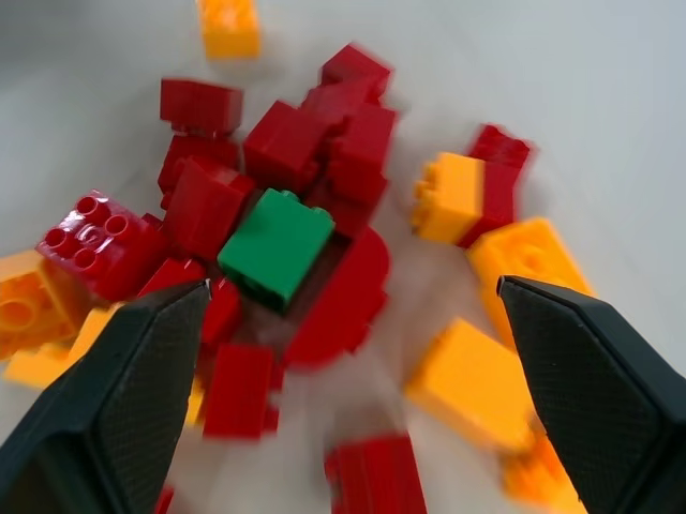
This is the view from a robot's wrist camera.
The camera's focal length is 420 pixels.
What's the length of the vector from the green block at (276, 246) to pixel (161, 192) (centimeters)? The vector from the green block at (276, 246) to pixel (161, 192) has a length of 6.9 cm.
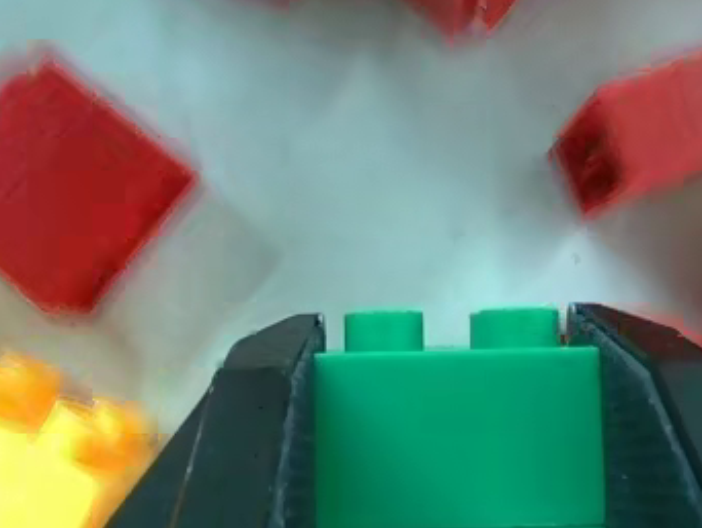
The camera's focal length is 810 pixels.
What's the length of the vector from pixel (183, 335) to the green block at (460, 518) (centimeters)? The vector from pixel (183, 335) to the green block at (460, 518) has a length of 6.5 cm.
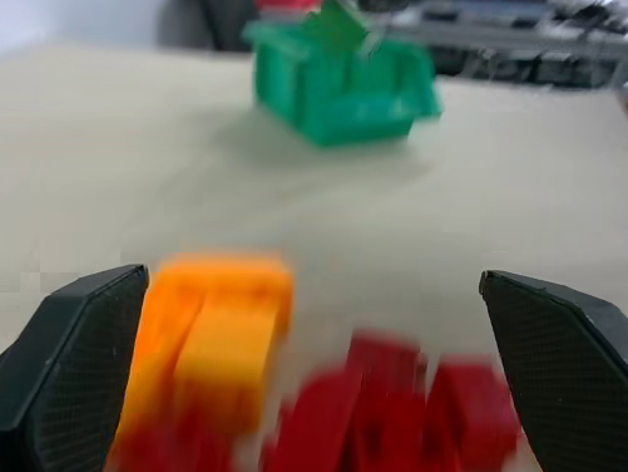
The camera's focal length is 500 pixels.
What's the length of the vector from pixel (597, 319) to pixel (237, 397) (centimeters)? The vector from pixel (597, 319) to pixel (237, 397) has a length of 12.2 cm.
